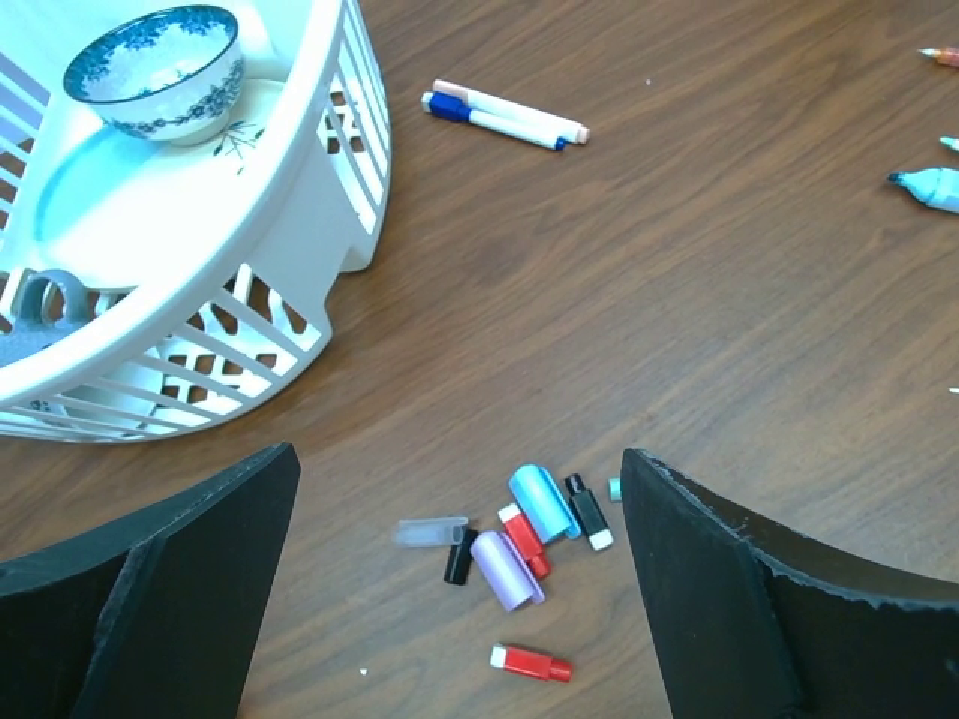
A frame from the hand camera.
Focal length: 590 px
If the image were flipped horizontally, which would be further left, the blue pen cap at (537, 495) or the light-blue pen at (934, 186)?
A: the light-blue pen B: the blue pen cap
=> A: the light-blue pen
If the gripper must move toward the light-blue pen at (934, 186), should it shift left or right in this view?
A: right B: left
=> A: right
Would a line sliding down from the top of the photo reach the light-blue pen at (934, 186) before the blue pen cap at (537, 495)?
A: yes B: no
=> A: yes
